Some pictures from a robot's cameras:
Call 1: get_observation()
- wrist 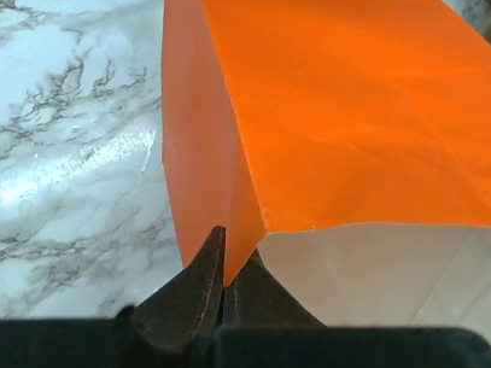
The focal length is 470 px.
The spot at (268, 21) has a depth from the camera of 19.0 centimetres.
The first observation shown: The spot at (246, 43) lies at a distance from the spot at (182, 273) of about 10.2 centimetres.
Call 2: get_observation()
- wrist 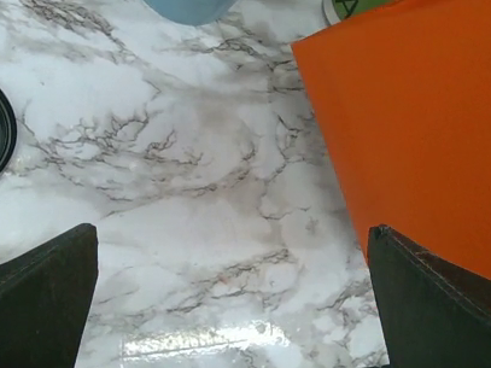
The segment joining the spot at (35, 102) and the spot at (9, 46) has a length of 4.6 centimetres.
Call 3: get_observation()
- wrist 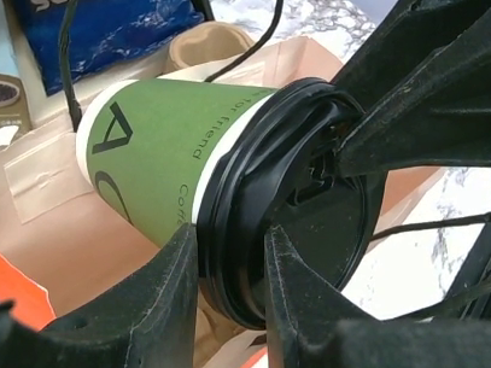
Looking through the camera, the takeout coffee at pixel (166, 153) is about 16.1 centimetres away.
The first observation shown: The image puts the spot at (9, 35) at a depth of 41.3 centimetres.
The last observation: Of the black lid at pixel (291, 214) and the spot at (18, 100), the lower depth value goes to the black lid at pixel (291, 214).
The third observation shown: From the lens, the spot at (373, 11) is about 79.5 centimetres away.
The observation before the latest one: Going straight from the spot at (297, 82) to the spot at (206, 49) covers 10.0 centimetres.
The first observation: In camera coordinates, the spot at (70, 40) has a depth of 42.0 centimetres.
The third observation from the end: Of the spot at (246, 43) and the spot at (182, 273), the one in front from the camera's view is the spot at (182, 273).
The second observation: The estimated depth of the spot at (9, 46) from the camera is 35.3 centimetres.
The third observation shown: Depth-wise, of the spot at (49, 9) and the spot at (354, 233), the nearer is the spot at (354, 233).
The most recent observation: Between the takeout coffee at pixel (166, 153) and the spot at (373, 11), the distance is 73.7 centimetres.
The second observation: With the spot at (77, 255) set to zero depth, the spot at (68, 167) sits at 23.4 centimetres.
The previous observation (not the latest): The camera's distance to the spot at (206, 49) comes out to 42.9 centimetres.
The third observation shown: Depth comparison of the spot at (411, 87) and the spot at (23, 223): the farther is the spot at (23, 223).
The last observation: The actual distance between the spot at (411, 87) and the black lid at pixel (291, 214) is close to 5.3 centimetres.
